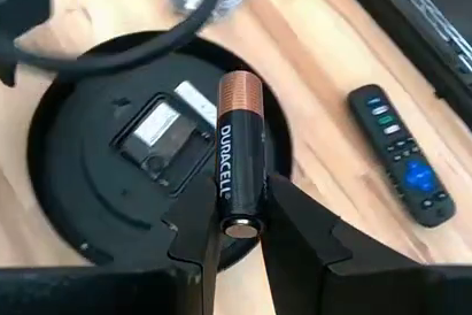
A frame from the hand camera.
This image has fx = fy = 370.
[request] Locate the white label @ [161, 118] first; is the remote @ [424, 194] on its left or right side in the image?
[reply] right
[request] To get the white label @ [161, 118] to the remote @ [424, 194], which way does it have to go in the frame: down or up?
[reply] down
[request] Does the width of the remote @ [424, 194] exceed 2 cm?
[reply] yes
